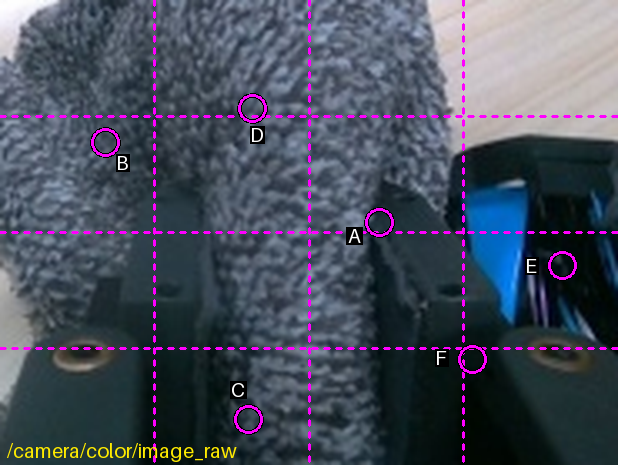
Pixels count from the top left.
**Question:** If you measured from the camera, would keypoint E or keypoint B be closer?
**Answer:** keypoint B

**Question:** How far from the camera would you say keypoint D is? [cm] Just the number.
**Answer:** 7.7

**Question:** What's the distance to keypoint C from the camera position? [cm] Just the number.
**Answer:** 7.3

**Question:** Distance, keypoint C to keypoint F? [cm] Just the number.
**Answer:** 2.2

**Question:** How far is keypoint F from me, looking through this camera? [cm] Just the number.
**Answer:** 7.0

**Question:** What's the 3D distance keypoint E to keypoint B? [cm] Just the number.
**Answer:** 10.2

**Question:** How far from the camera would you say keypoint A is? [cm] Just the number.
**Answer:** 8.0

